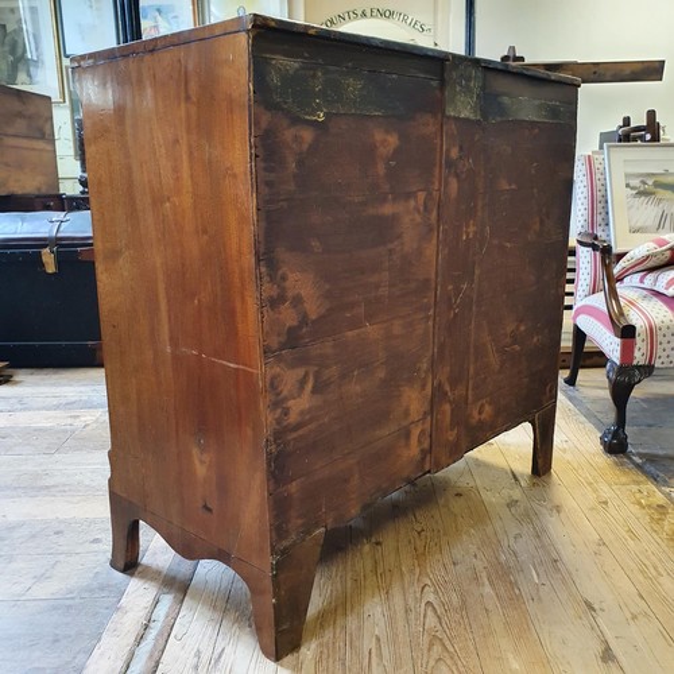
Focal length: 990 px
### I'd like to know the distance between the armchair arm at [608, 285] and the armchair carved leg at [620, 399]. Use cm. Leave out the unit.
35

### How far away does the armchair carved leg at [620, 399] sit from the point where this was shot (cm)? Leave out the unit.
303

### How far are pixel [321, 395] and pixel [434, 301] from each other (cm)? Leave out the unit.
41

